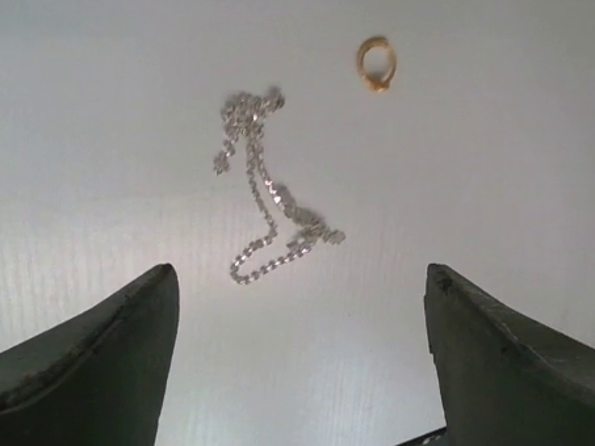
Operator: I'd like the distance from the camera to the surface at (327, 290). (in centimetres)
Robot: 31.2cm
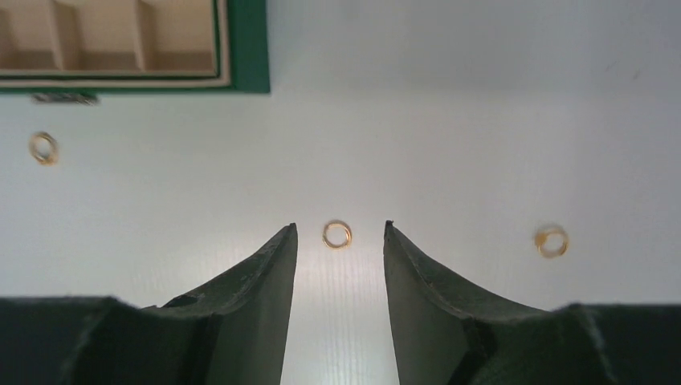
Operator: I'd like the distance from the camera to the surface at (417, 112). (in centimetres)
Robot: 23.7cm
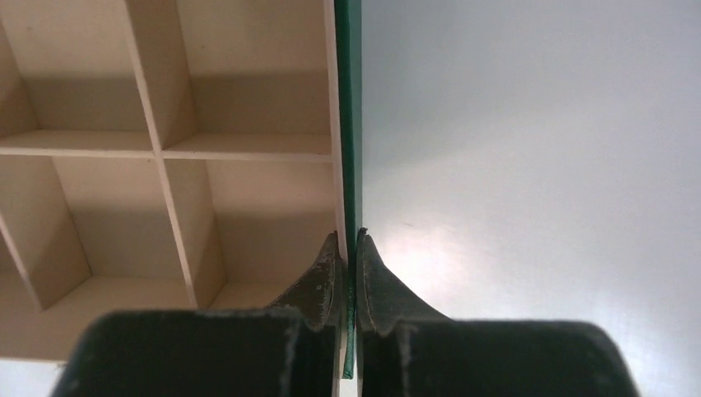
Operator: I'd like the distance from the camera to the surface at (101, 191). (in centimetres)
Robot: 16.6cm
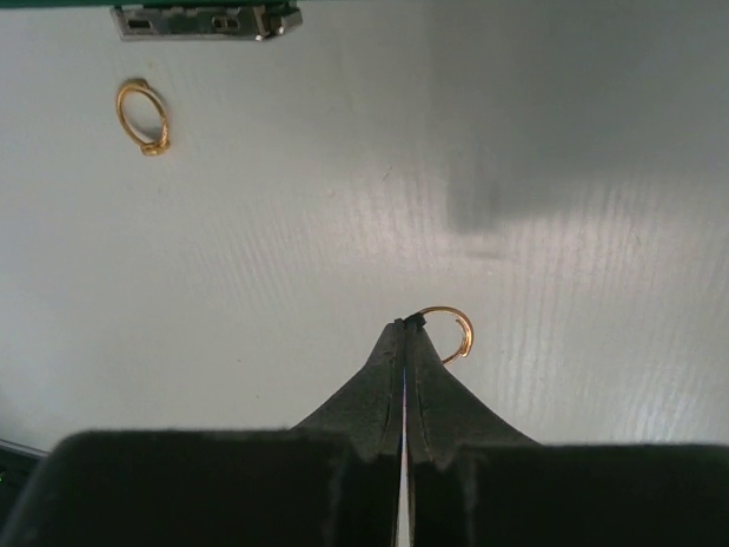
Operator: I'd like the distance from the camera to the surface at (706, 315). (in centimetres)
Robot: 14.7cm
